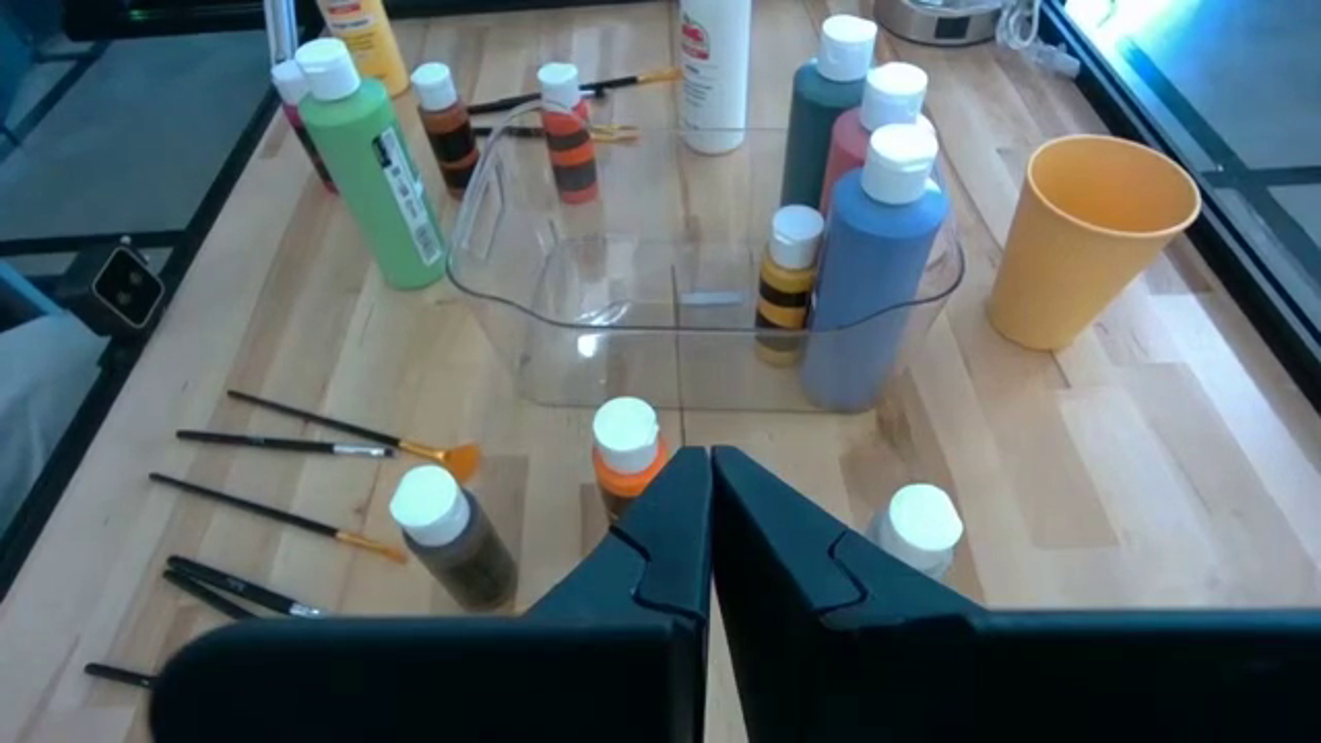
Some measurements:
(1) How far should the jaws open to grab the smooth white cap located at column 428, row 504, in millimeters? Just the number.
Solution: 32
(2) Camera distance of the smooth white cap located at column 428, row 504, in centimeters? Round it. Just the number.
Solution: 26
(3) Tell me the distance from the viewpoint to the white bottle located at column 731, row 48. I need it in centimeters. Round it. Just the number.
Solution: 47
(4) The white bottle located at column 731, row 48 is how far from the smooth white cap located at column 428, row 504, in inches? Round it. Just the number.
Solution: 15
